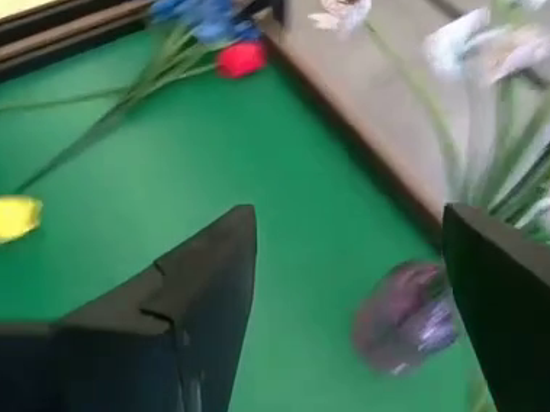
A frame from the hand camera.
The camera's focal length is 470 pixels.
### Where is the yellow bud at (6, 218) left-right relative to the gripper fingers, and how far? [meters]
Left 0.258 meters.

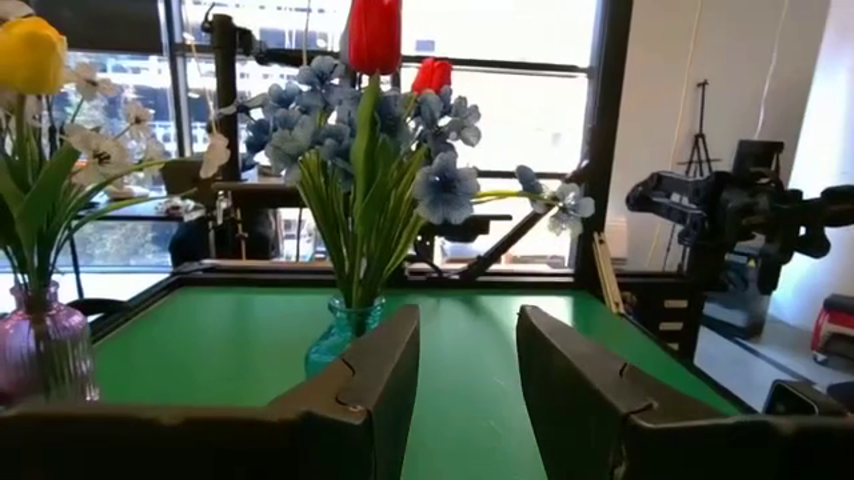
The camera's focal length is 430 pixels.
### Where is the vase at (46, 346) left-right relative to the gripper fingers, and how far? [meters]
Left 0.306 meters.

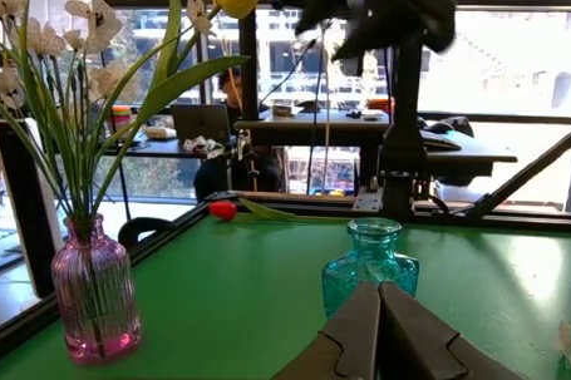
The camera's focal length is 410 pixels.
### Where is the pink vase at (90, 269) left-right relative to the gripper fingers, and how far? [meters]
Left 0.224 meters.

